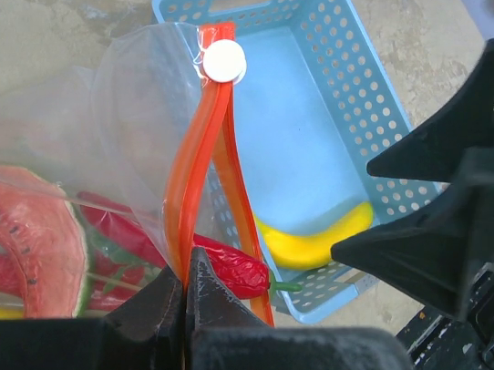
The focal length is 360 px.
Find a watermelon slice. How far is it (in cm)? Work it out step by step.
Pixel: (36, 226)
Edge pixels: (5, 250), (76, 217)
Size in pixels = √((76 − 5)² + (250 − 217)²) = 78 px
Actual size ≈ 5.4 cm
Depth = focal length × actual size ÷ size in pixels = 360 × 5.4 ÷ 78 = 24.9 cm
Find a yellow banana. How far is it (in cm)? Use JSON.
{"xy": [294, 251], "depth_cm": 33.5}
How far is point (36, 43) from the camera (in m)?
0.33
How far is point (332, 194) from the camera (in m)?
0.40
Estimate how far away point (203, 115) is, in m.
0.12
